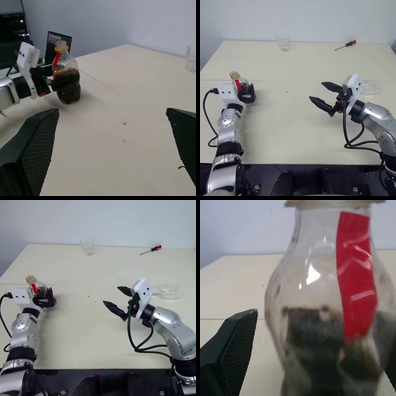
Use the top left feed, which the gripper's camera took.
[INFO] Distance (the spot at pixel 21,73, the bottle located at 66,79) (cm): 9.3
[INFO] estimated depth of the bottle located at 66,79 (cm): 36.5
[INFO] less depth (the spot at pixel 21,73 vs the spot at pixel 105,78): spot at pixel 21,73
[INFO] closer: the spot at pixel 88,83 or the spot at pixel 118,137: spot at pixel 118,137
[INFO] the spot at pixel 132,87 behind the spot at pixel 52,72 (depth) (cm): 9.0
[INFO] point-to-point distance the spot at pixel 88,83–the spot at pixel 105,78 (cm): 6.4
